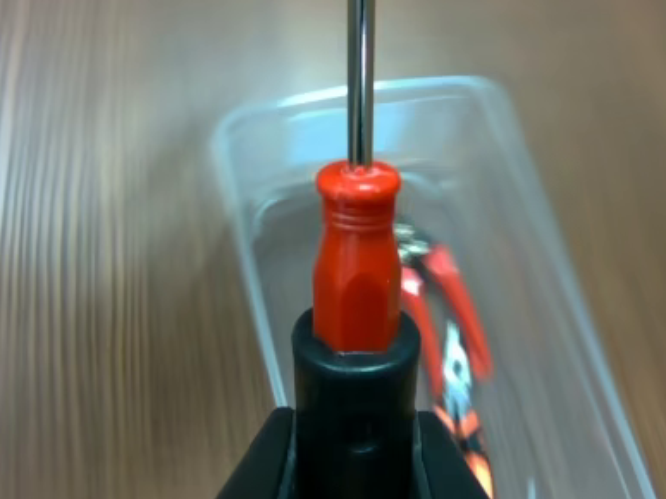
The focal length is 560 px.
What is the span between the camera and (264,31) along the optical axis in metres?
0.44

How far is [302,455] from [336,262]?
27mm

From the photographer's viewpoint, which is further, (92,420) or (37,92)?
(37,92)

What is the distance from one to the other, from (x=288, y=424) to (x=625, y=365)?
411 mm

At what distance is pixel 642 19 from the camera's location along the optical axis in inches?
20.36

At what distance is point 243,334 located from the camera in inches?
14.70

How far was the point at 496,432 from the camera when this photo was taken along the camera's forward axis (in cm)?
38.6

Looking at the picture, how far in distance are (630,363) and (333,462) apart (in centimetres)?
41.7

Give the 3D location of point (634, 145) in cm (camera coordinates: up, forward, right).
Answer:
(9.1, 47.4, 26.4)

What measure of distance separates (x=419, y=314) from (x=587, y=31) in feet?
1.05

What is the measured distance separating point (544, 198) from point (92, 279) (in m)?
0.34

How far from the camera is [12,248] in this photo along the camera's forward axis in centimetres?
36.3

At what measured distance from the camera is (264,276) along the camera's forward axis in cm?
38.6

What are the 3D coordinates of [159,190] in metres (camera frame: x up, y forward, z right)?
(0.041, 0.390, -0.120)

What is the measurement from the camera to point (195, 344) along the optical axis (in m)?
0.37

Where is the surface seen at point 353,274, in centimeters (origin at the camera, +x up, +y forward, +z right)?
(-0.3, 7.1, 0.3)

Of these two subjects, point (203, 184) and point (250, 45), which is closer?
point (203, 184)

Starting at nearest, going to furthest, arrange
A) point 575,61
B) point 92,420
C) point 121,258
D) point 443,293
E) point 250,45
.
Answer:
point 92,420 → point 121,258 → point 443,293 → point 250,45 → point 575,61

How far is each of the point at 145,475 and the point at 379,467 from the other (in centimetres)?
31.4

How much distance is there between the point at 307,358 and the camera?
2.86 inches

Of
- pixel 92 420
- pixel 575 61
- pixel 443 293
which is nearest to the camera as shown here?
pixel 92 420

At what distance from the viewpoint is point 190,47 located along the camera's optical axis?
422 mm
